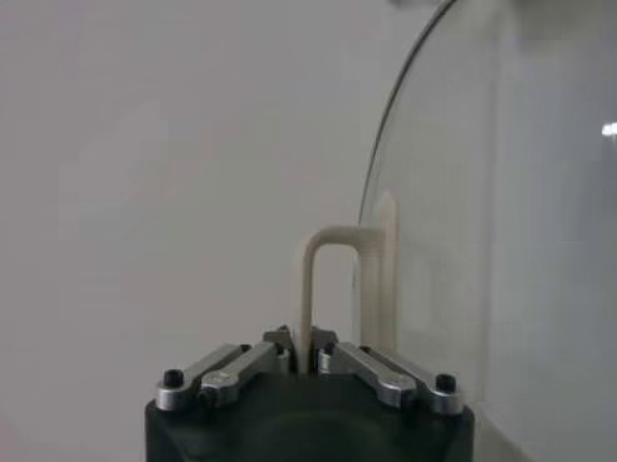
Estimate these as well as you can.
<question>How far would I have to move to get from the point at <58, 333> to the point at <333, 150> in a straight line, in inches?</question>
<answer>roughly 18.6 in</answer>
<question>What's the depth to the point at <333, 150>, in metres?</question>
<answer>Approximately 0.579 m.</answer>
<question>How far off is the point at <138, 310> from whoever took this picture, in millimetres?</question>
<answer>Approximately 572 mm.</answer>
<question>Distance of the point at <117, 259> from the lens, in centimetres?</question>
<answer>Approximately 56.9 cm.</answer>
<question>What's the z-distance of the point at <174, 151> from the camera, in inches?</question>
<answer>Depth: 22.3 in.</answer>
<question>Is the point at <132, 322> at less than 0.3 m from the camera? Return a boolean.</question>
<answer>false</answer>
